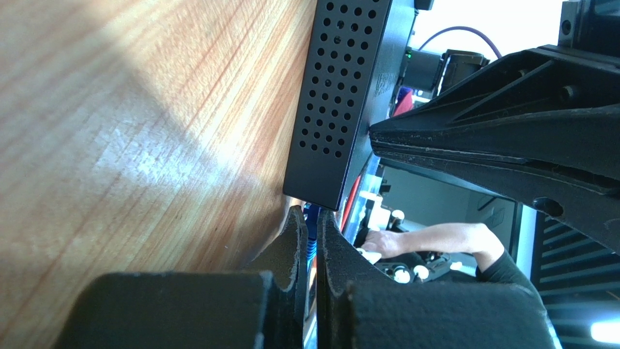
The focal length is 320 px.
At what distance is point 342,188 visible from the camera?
127 millimetres

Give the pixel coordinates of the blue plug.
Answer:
(311, 230)

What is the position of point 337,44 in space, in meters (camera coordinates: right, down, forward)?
(0.008, -0.047, 0.110)

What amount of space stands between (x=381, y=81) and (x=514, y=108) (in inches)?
2.25

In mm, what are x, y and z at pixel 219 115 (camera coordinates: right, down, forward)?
(-22, -14, 71)

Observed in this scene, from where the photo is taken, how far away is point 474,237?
101.3cm

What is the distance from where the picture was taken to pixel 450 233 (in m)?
1.015

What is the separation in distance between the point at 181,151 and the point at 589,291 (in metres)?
3.744

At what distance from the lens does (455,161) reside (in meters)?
0.132

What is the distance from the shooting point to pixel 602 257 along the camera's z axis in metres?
2.798

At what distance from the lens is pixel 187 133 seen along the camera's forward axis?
0.062 m

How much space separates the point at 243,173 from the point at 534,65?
135 millimetres

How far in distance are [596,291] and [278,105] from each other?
12.066 ft

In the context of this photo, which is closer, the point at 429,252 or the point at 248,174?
the point at 248,174

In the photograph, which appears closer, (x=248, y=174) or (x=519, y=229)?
(x=248, y=174)

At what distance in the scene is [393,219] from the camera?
1.203 metres

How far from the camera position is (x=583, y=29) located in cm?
12.6

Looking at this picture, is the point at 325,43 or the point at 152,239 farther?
the point at 325,43
